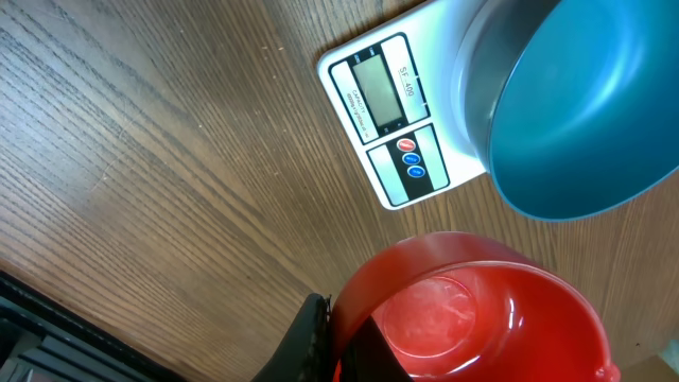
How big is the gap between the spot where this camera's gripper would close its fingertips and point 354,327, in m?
0.024

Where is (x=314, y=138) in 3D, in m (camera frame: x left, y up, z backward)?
(0.021, 0.042, -0.273)

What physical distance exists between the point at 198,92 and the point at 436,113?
0.561ft

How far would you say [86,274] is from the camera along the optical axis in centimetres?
29.9

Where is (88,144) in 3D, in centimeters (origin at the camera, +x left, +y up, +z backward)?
(17.7, 3.3, -23.9)

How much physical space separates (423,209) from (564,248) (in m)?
0.230

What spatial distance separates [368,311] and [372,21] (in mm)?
215

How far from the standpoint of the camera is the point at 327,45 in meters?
0.236

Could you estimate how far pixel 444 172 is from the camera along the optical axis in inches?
11.57

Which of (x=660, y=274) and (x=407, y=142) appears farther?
(x=660, y=274)

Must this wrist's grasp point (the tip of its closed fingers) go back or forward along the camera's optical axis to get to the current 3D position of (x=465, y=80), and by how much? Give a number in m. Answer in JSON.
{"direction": "forward", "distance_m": 0.126}

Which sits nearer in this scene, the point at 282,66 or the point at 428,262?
the point at 428,262

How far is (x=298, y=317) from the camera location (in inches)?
3.11

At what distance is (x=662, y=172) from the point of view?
0.229m

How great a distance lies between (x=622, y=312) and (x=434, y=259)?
712 mm

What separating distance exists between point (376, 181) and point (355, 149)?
3.8cm

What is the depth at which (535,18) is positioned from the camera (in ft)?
0.524

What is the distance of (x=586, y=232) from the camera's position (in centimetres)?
42.6

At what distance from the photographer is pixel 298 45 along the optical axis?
0.761 ft

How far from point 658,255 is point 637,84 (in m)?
0.393

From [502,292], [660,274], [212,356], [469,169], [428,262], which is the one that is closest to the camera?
[428,262]

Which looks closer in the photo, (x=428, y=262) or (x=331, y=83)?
(x=428, y=262)

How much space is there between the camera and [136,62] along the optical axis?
0.217 m

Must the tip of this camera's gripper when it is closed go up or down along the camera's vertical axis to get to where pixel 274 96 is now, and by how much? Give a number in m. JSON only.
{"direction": "up", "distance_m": 0.103}

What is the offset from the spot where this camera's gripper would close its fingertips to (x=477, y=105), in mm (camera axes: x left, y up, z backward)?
(-78, 82, -98)

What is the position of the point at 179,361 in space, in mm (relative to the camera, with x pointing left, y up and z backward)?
(186, -195, -393)

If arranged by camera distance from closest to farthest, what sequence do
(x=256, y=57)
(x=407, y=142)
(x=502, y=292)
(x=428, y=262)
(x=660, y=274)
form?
(x=428, y=262), (x=502, y=292), (x=256, y=57), (x=407, y=142), (x=660, y=274)
